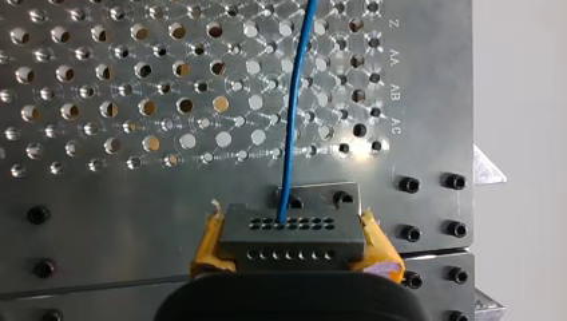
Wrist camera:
Compare the depth of the grey connector near (290,232) and the spot at (173,214); which is closer to the camera?
The grey connector near (290,232)

Give the 3D distance separating the grey connector near (290,232) and the spot at (99,209). Answer in centimeters. Round it. Write numbers in words.
Fifteen centimetres

Compute the depth of the spot at (313,199) in camera coordinates. Answer in centimeters. Round it. Write numbers in words.
Twenty-four centimetres

How far is the spot at (491,27) from me, looking through this camera? Answer in centimeters. Round it. Write numbers in words.
Twenty-six centimetres

I want to know how far the spot at (107,42) is from the camera. Answer in centimeters. Round it. Write numbers in words.
Twenty-two centimetres

